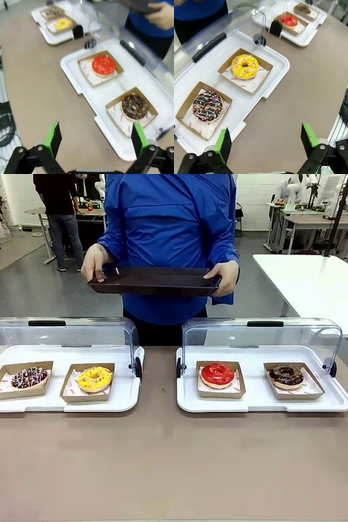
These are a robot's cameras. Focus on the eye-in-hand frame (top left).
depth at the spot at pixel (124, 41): 33.8 cm
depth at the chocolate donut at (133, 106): 42.5 cm
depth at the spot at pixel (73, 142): 38.8 cm
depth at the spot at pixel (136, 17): 63.0 cm
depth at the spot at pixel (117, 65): 50.2 cm
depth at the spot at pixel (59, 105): 45.2 cm
